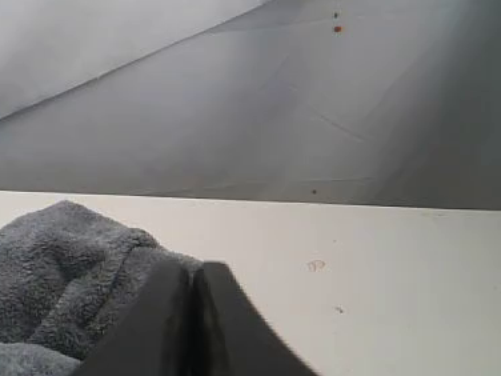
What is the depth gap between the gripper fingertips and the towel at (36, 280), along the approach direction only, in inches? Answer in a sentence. The remaining forward travel before the fingers are even with the towel at (36, 280) is 10.8 in.
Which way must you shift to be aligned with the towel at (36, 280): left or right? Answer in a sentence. Relative to the gripper, the towel at (36, 280) is on the left.
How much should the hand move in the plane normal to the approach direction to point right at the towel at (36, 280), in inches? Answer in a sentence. The sideways and vertical offset from the gripper's axis to the towel at (36, 280) is 3.7 in left and 5.9 in down.
